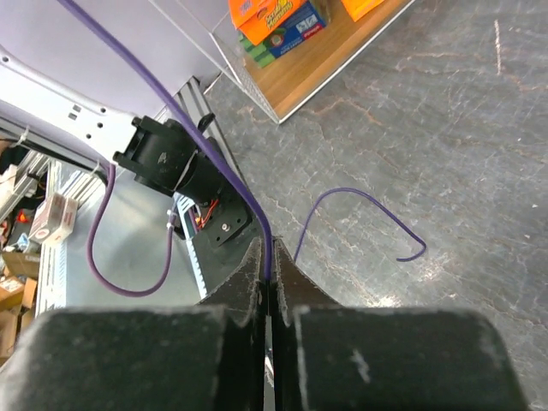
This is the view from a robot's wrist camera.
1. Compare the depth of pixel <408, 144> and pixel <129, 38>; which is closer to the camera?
pixel <408, 144>
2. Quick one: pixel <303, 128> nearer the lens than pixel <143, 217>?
yes
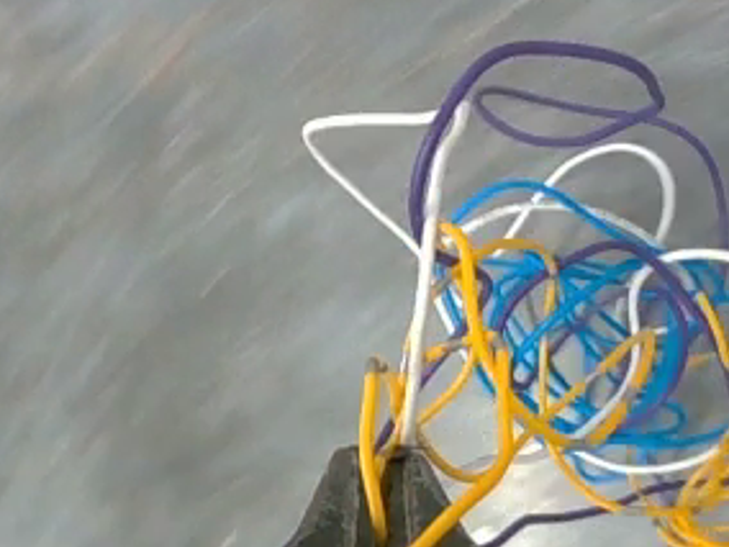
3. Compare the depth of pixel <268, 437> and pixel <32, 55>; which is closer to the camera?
pixel <268, 437>
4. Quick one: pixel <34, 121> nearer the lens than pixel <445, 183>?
no
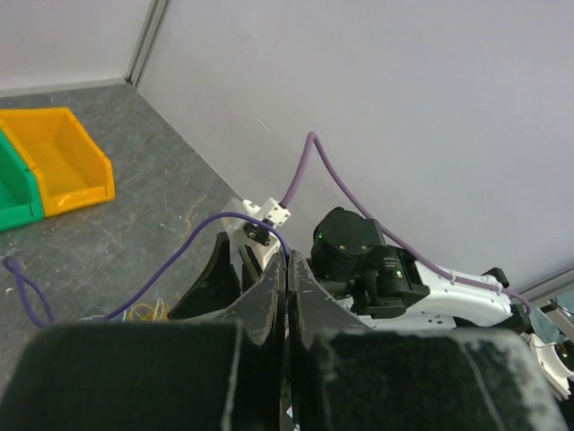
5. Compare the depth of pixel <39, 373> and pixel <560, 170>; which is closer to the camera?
pixel <39, 373>
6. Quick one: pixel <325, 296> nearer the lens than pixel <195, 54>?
yes
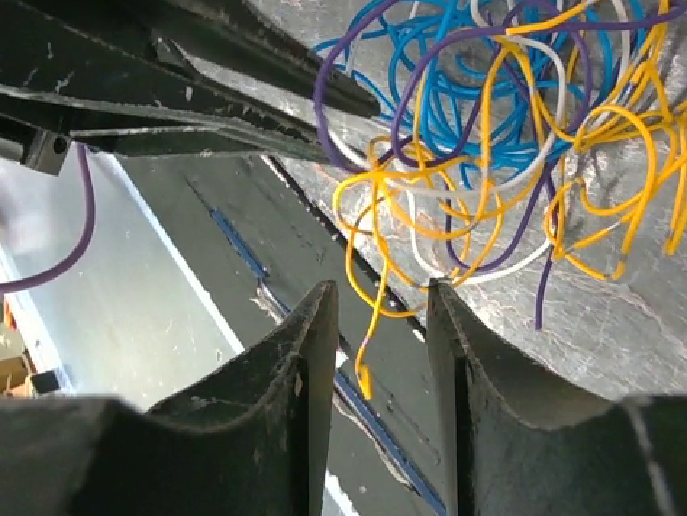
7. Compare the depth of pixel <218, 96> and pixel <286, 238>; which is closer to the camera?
pixel <218, 96>
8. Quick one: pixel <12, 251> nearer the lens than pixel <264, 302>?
no
